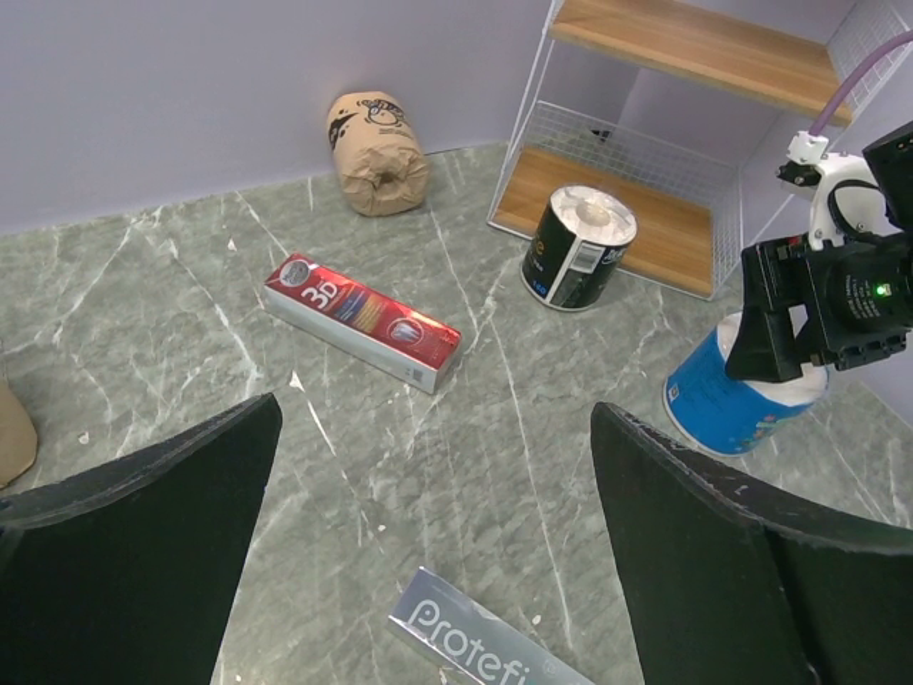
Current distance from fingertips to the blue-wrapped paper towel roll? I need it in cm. ~45.0 cm
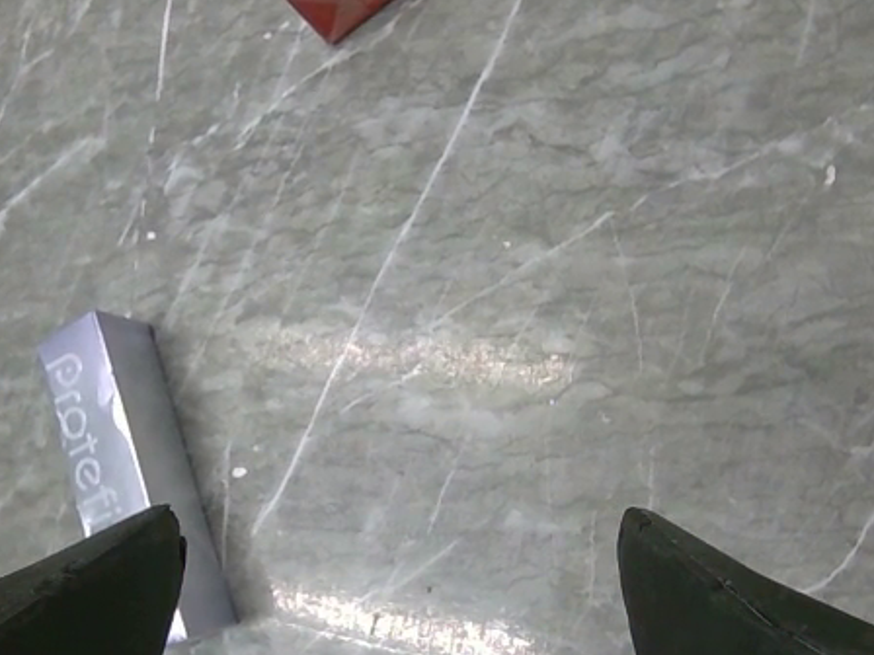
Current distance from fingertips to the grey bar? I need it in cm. ~25.6 cm
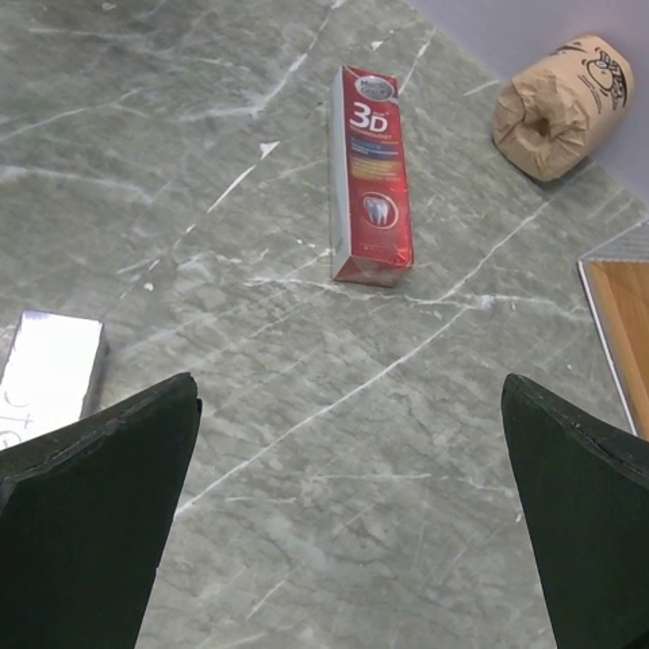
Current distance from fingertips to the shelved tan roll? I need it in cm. ~43.8 cm
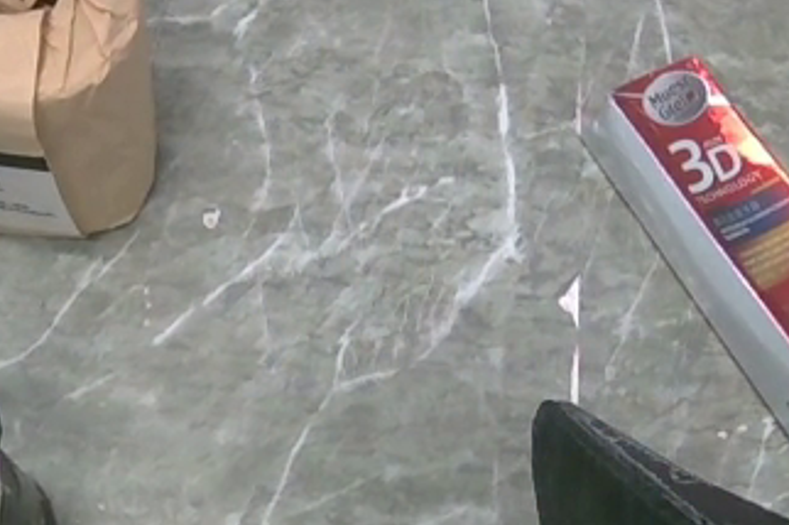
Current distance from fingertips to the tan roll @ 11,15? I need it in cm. ~26.1 cm
